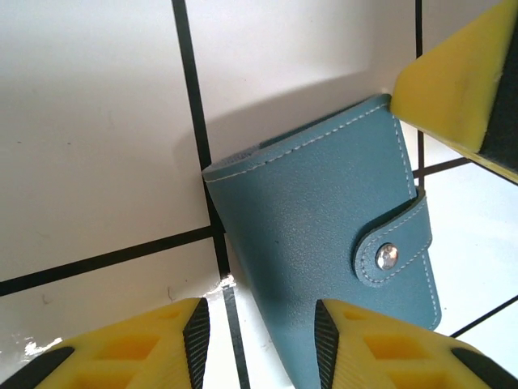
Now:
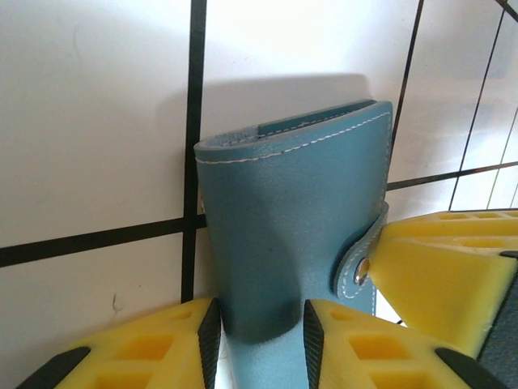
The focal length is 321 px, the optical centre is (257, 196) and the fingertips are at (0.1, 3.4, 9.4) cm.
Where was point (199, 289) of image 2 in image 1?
[236, 280]
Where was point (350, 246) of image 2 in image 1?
[365, 233]
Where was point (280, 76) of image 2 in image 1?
[274, 97]
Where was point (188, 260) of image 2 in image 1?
[222, 258]
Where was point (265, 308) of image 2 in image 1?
[285, 292]
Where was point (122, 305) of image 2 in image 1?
[175, 296]
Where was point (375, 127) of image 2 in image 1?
[375, 119]
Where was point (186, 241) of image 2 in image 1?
[217, 244]
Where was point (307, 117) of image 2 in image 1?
[306, 125]
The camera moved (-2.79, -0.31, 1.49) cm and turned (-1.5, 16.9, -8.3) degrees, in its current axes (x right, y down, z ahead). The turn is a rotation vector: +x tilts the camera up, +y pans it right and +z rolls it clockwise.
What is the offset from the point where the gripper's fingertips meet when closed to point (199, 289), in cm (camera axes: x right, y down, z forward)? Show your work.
In image 1: (236, 280)
Lens distortion: small
Corrected for the turn = (236, 280) rotated by (1.5, -16.9, 8.3) degrees = (124, 265)
Parallax in x = 124 − 199 = -75 px
Pixels from centre = 124 − 257 = -133 px
Depth = (focal length × move right − pixels from centre × move ahead) ÷ parallax = (321 × (-2.79) − (-133) × 1.49) ÷ (-75) = (-895.59 − (-198.17)) ÷ (-75) = -697.42 ÷ (-75) = 9.3 cm
Right of the camera = (x − centre x) × depth ÷ focal length = (199 − 257) × 9.3 ÷ 321 = -1.7 cm
Down from the camera = (y − centre y) × depth ÷ focal length = (289 − 196) × 9.3 ÷ 321 = 2.7 cm
Offset = (right, down, depth) − fingertips = (-1.7, 2.7, 9.3) − (0.1, 3.4, 9.4) = (-1.8, -0.7, -0.1) cm
Between the fingers? yes
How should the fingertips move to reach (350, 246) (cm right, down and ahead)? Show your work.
In image 1: (365, 233)
Lens distortion: small
Corrected for the turn = (365, 233) rotated by (1.5, -16.9, 8.3) degrees = (261, 231)
Parallax in x = 261 − 350 = -89 px
Pixels from centre = 261 − 257 = 4 px
Depth = (focal length × move right − pixels from centre × move ahead) ÷ parallax = (321 × (-2.79) − 4 × 1.49) ÷ (-89) = (-895.59 − 5.96) ÷ (-89) = -901.55 ÷ (-89) = 10.1 cm
Right of the camera = (x − centre x) × depth ÷ focal length = (350 − 257) × 10.1 ÷ 321 = 2.9 cm
Down from the camera = (y − centre y) × depth ÷ focal length = (246 − 196) × 10.1 ÷ 321 = 1.6 cm
Offset = (right, down, depth) − fingertips = (2.9, 1.6, 10.1) − (0.1, 3.4, 9.4) = (2.8, -1.8, 0.7) cm
Between the fingers? maybe
